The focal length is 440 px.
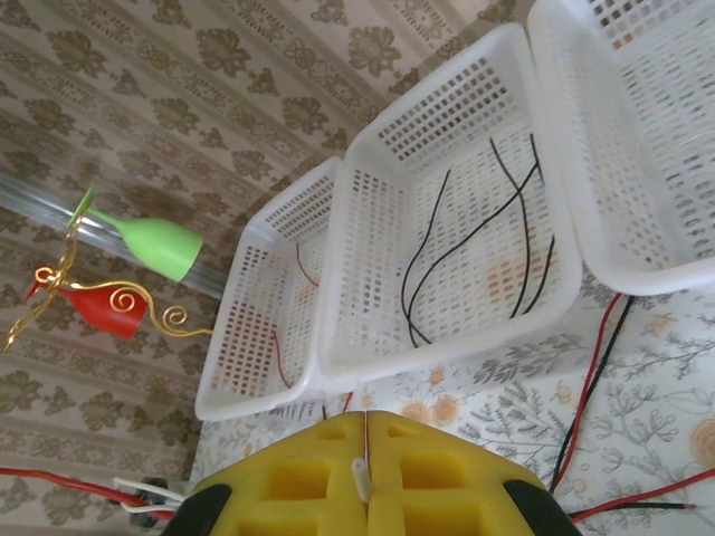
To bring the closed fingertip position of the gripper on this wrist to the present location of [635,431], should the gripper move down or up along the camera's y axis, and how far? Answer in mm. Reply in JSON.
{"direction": "down", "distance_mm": 81}

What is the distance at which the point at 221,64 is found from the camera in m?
0.57

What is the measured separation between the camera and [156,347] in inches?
34.40

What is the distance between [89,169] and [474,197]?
2.135 ft

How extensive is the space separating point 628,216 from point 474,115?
26.5 centimetres

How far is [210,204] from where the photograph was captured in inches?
31.90

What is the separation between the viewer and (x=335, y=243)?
515 mm

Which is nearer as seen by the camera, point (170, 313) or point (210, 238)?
point (170, 313)

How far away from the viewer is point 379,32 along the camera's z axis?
52.8 centimetres

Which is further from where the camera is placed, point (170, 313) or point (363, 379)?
point (170, 313)

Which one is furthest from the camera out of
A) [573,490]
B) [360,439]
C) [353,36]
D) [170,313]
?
[170,313]

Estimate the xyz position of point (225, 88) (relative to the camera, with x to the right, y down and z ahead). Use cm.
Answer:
(-18.9, -24.9, 60.4)

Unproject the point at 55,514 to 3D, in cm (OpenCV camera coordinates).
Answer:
(-47.5, 38.3, 67.1)

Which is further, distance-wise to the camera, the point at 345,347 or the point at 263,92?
the point at 263,92

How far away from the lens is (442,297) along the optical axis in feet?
1.61

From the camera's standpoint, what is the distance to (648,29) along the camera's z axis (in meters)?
0.42

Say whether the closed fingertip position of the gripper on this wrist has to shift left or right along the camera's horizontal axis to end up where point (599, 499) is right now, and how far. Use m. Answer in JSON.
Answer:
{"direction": "right", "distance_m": 0.167}

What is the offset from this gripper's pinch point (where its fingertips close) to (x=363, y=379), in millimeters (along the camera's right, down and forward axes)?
(1, 62, 289)

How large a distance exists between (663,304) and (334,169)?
0.43 metres

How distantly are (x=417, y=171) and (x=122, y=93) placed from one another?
17.14 inches

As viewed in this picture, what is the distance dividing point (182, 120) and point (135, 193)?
0.22 metres

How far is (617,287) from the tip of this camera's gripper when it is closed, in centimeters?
22.2

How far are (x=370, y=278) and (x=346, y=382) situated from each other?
5.83 inches

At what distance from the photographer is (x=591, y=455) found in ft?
1.05

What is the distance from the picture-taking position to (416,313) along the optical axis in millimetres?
509

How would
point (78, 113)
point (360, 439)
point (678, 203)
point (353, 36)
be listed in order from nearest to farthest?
point (360, 439) < point (678, 203) < point (353, 36) < point (78, 113)

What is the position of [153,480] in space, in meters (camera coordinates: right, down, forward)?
(-0.292, 0.301, 0.609)
